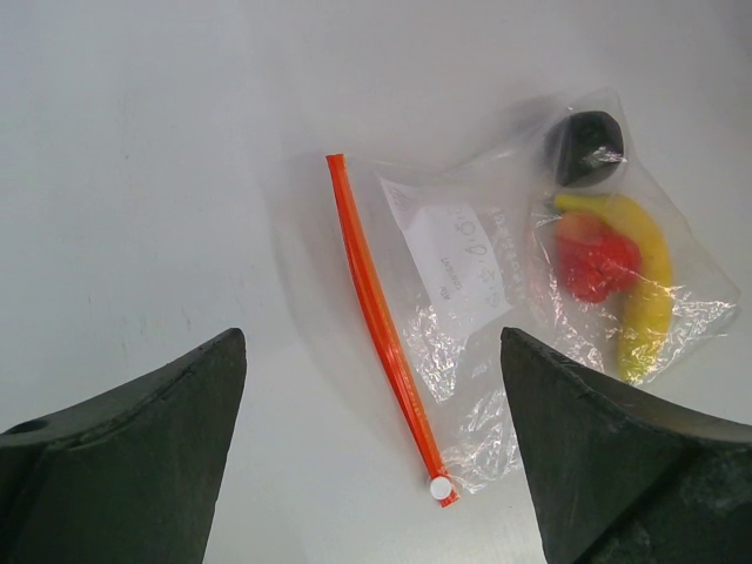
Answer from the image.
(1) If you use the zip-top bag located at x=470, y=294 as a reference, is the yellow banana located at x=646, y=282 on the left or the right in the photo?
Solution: Right.
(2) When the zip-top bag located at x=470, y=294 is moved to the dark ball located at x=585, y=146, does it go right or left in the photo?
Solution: Right.
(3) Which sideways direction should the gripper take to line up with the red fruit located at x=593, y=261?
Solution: Right.
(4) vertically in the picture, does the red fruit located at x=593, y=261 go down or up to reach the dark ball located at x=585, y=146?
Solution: Up.
